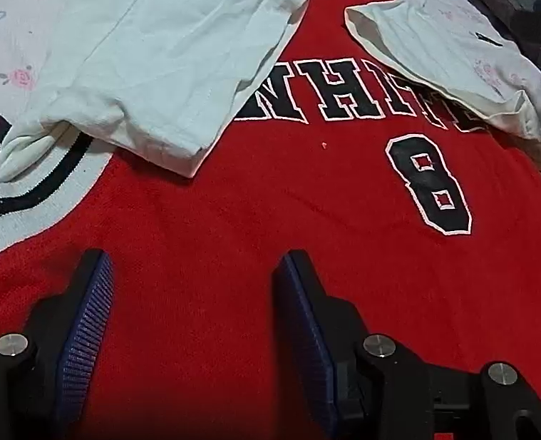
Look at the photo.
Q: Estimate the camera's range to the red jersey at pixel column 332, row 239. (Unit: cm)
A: 13.7cm
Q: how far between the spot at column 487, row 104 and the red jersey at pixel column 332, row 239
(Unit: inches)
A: 5.7in
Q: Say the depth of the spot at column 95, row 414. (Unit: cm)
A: 8.9cm
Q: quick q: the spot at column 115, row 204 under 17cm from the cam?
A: Yes
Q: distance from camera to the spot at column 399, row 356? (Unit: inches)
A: 3.2in
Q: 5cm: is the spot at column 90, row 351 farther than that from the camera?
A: Yes
